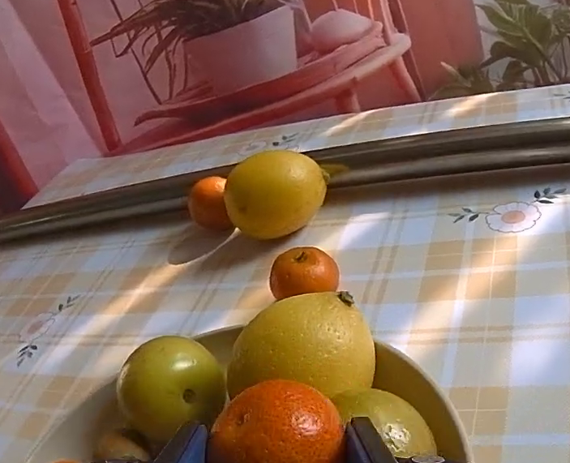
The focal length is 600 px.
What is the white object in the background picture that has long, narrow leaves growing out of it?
It is a plant pot.
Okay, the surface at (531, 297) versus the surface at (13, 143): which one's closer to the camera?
The surface at (531, 297) is nearer.
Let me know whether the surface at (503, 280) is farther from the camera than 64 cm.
no
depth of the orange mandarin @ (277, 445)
Somewhere near 12.3 cm.
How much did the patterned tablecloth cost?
The photo can't show what the tablecloth cost.
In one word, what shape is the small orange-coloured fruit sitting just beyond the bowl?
Round
